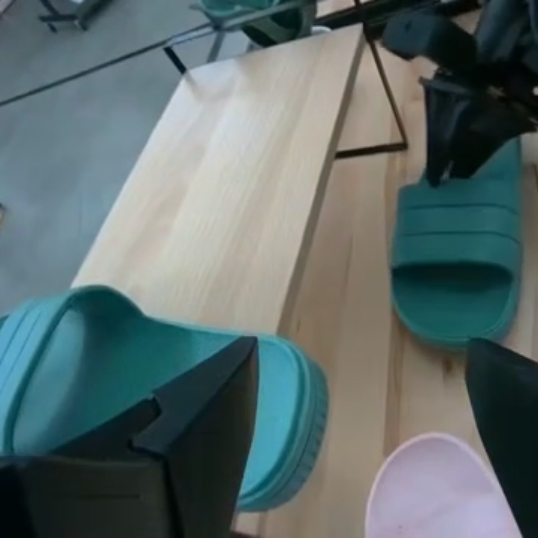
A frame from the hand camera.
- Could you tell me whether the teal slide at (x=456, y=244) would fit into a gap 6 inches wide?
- Yes
